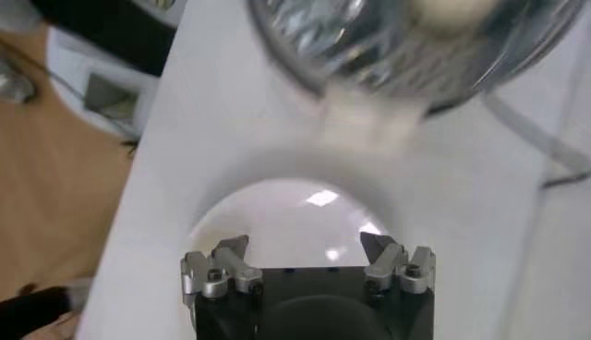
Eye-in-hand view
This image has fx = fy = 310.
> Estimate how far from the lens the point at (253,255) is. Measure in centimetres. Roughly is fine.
Roughly 44 cm.
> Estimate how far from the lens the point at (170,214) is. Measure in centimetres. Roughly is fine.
Roughly 44 cm.
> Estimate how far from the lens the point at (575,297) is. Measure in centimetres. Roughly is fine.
Roughly 45 cm.
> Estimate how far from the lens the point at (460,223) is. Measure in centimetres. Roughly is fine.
Roughly 45 cm.
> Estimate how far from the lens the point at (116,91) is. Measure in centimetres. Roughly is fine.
Roughly 105 cm.
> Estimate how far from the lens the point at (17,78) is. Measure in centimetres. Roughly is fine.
Roughly 114 cm.
